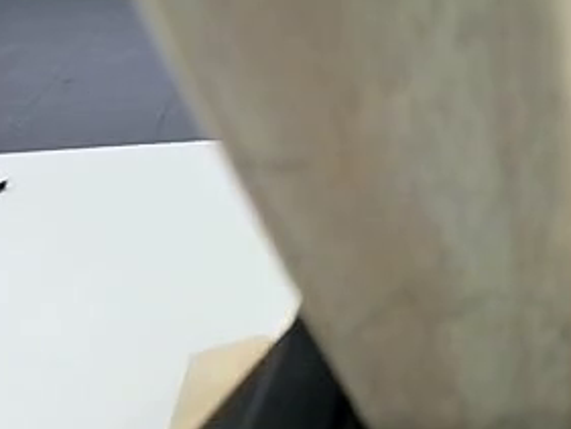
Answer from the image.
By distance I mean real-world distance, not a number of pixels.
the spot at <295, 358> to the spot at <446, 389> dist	16 millimetres
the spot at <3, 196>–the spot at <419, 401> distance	474 millimetres
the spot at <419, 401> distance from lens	58 millimetres
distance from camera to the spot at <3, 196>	487 millimetres
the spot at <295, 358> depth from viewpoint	63 millimetres
